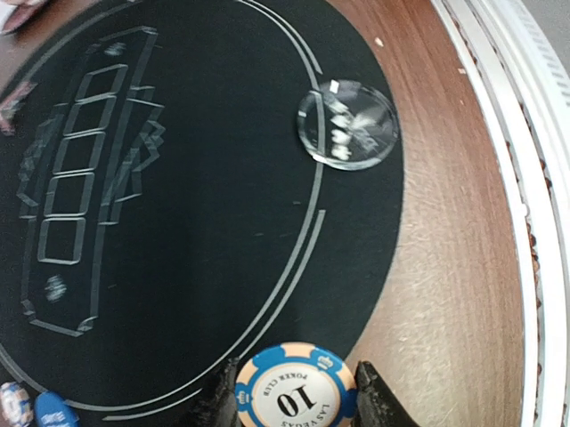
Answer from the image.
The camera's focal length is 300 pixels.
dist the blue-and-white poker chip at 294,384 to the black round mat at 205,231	11.1cm.
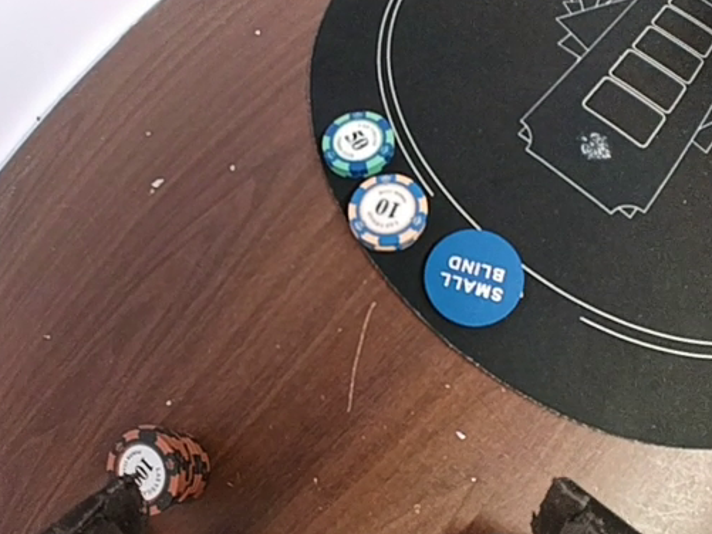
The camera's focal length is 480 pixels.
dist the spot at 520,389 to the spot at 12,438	31.4cm.
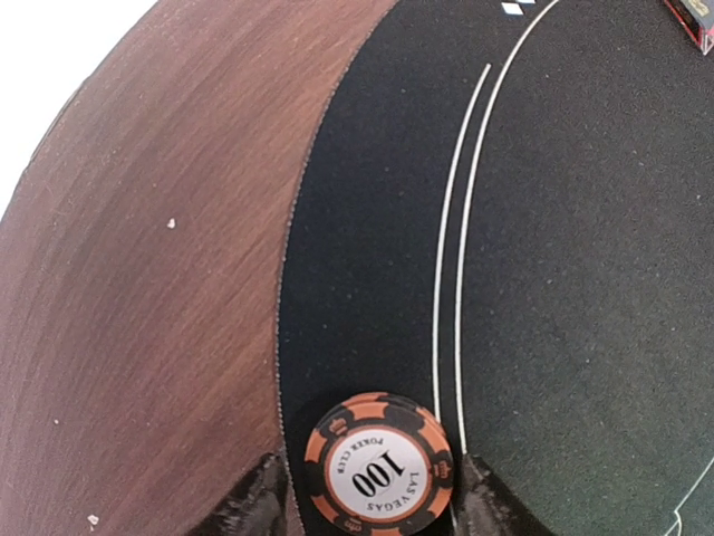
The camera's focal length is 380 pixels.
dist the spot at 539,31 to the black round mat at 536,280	9.7cm.
